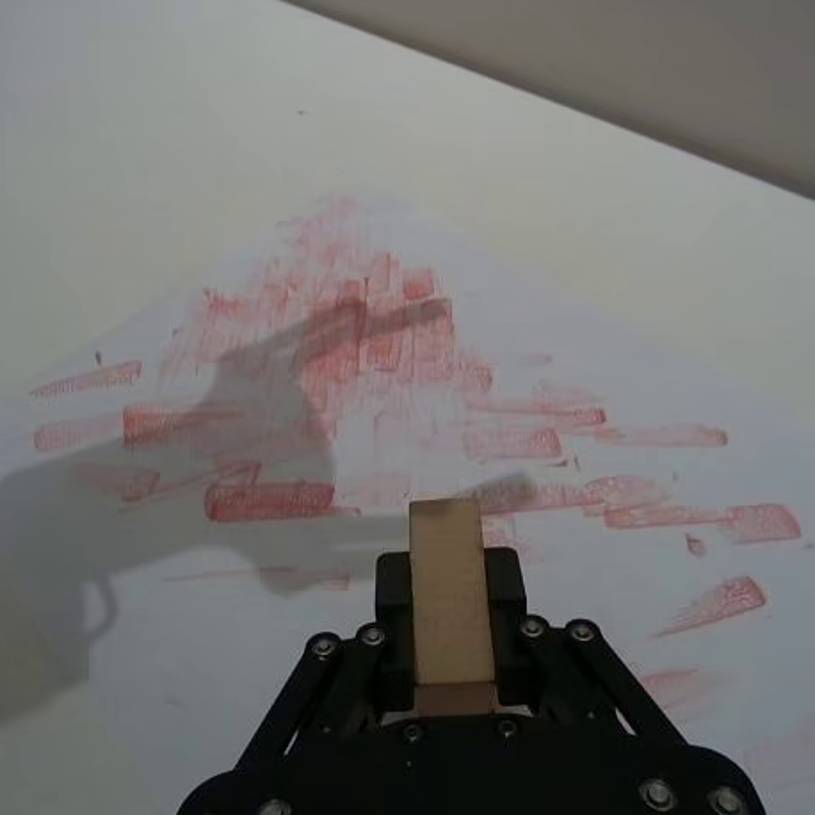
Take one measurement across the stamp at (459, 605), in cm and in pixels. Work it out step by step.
Physical span ≈ 1.7 cm
Opposite edges: (411, 609), (489, 603)
Span in pixels = √((489 - 411)² + (609 - 603)²) = 78 px
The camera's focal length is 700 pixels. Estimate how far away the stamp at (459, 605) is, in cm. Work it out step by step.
Distance from the camera = focal length × physical span / span in pixels = 700 × 1.7 / 78 = 15.3 cm
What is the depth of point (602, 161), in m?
0.33
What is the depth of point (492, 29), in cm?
38.7
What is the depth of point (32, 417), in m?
0.25
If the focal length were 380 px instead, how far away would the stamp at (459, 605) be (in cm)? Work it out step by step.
Distance from the camera = focal length × physical span / span in pixels = 380 × 1.7 / 78 = 8.3 cm
